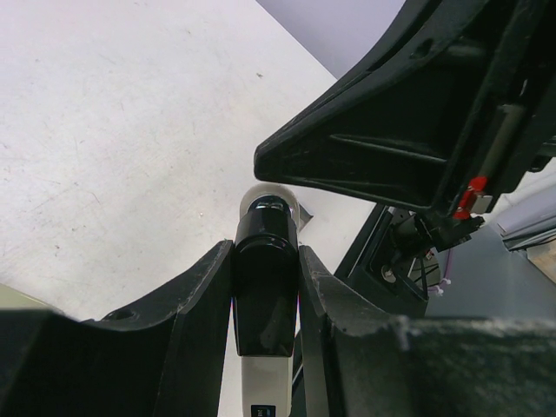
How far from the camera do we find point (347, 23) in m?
0.703

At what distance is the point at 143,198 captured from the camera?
16.38 inches

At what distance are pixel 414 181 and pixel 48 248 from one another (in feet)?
1.166

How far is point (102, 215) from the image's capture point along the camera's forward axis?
384 mm

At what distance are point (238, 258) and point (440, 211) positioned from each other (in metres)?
0.089

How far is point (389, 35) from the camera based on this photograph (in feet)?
0.476

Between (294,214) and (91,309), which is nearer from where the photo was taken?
(294,214)

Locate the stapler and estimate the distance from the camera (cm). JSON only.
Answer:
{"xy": [265, 300], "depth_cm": 8.6}

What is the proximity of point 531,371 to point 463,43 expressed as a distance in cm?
11.6

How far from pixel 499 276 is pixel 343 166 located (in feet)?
2.356

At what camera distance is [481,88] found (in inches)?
4.69

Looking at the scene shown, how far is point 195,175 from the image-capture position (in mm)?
466

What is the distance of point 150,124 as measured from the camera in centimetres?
46.9

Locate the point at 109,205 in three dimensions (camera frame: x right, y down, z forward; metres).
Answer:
(-0.192, -0.008, 0.393)

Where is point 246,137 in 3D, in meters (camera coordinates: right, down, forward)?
(-0.047, -0.118, 0.541)

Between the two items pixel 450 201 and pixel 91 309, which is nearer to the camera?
pixel 450 201

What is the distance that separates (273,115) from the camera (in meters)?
0.595
